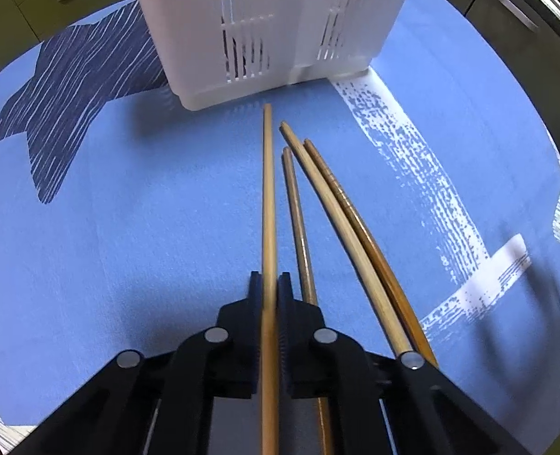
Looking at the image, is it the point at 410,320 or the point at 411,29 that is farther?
the point at 411,29

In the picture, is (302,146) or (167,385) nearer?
(167,385)

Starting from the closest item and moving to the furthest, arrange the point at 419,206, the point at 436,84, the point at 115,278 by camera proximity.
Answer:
the point at 115,278 → the point at 419,206 → the point at 436,84

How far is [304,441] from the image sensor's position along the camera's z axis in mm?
113

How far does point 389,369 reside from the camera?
2.74 inches

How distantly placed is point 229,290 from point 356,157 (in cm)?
10.0

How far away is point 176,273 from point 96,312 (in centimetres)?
5.2

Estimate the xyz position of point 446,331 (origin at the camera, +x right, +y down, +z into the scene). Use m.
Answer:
(0.095, 0.060, 0.132)

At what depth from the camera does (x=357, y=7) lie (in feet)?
0.349

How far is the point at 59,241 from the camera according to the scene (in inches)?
4.99

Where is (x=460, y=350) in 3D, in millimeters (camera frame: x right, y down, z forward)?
(107, 74, 130)

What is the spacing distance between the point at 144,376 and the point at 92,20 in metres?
0.305

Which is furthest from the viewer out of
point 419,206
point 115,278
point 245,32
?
point 419,206

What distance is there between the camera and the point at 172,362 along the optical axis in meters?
0.067

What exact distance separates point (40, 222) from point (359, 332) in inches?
7.72

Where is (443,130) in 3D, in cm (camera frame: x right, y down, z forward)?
(11.5, -6.6, 16.4)

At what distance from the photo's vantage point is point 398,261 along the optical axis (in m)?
0.140

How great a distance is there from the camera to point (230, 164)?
0.476 feet

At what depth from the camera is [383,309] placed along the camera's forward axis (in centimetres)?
13.1

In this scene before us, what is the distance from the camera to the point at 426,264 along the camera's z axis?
14.0 cm

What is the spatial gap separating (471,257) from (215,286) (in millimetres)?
150

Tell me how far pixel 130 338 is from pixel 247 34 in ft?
0.521

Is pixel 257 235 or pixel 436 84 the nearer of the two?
pixel 257 235
